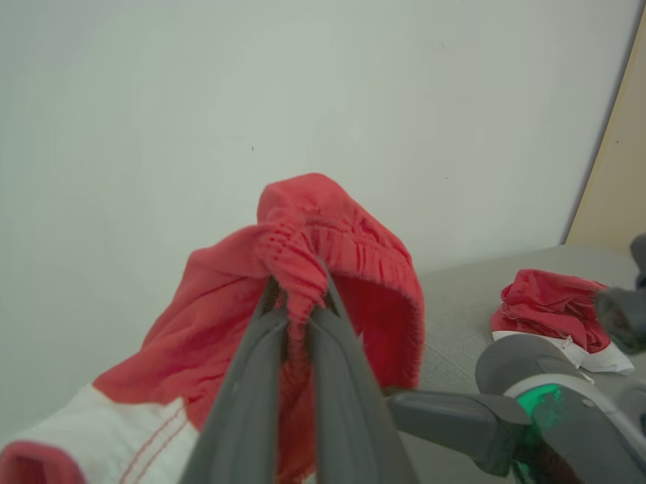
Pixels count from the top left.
Where along the depth axis is point column 147, row 175, counting from the camera (inches)? Number only. 19.4
Where along the depth axis is point column 256, row 22, counting from the camera (inches)? Number only. 19.4
Where along the depth axis is point column 213, row 42, counting from the camera (inches)? Number only. 18.6
